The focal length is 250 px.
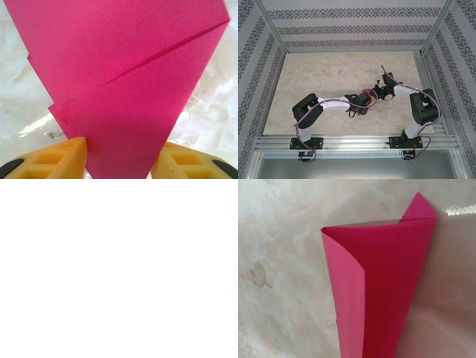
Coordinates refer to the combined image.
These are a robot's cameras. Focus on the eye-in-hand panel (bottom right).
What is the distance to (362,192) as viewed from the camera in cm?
12.2

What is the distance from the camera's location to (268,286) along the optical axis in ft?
0.775

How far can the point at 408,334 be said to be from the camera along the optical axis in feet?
0.411

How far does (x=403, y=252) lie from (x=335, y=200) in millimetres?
57

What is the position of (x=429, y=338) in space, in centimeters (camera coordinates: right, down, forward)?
(3.5, 3.3, 11.7)

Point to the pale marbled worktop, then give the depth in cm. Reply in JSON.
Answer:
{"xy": [245, 236], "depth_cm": 24.0}

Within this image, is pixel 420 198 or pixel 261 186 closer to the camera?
pixel 420 198

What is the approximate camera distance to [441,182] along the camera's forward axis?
0.095 metres

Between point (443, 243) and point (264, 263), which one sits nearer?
point (443, 243)

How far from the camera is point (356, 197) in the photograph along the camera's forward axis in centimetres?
12.6

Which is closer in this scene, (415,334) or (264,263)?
(415,334)

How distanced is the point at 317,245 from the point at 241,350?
34.2 centimetres

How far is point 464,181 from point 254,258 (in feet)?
0.666

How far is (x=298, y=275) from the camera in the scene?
7.39 inches

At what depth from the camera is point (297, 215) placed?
16.6cm

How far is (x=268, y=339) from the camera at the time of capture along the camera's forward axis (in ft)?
0.935

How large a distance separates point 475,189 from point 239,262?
0.830 ft

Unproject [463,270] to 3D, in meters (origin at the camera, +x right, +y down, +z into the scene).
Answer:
(0.041, 0.001, 0.097)
